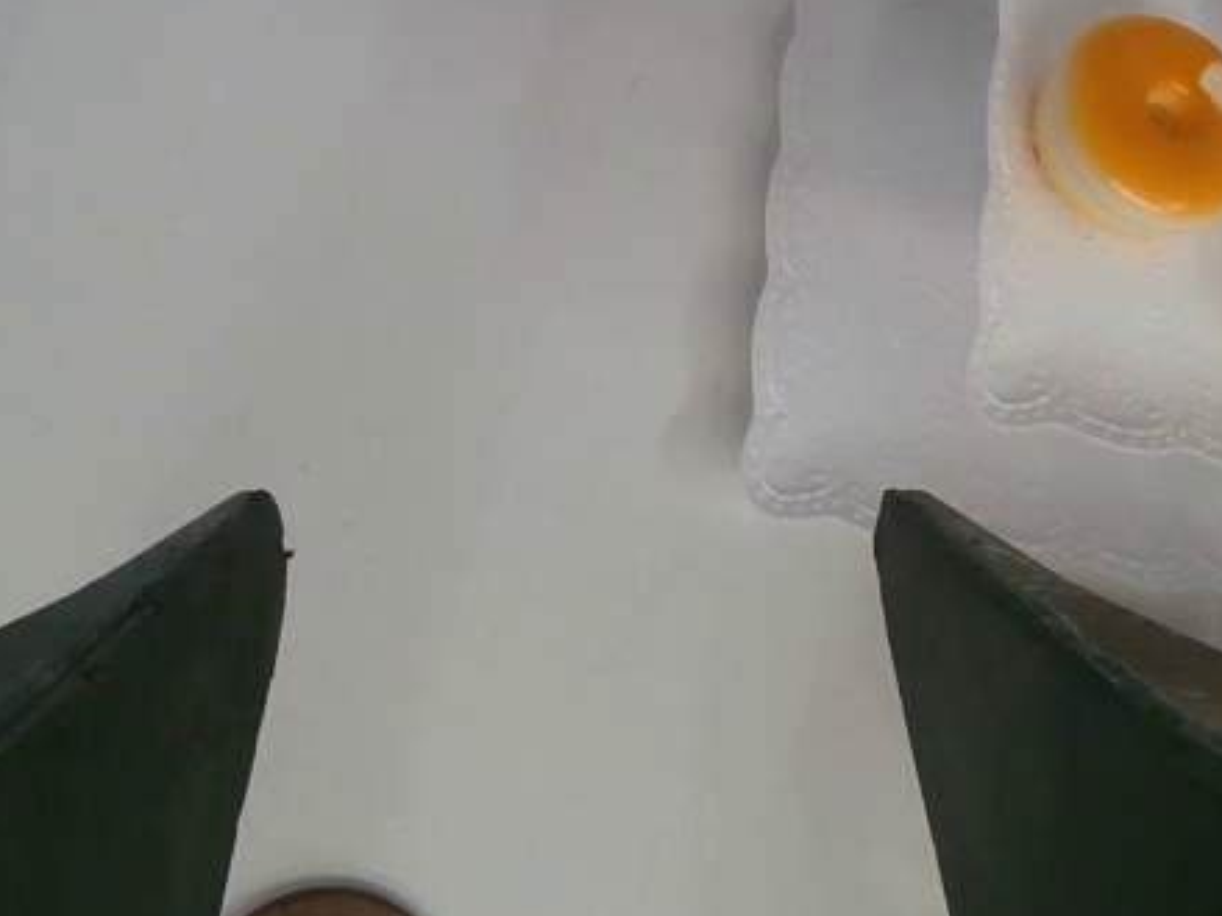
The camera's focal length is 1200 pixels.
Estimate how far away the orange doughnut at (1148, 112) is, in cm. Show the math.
Physical span ≈ 6.6 cm
Edge pixels: (1116, 230), (1184, 26)
Apparent span = sqrt((1184 - 1116)^2 + (230 - 26)^2) = 215 px
Distance from the camera = focal length * physical span / apparent span = 1200 * 6.6 / 215 = 36.8 cm
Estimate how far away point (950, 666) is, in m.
0.120
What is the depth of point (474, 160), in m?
0.468
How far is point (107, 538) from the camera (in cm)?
41.0
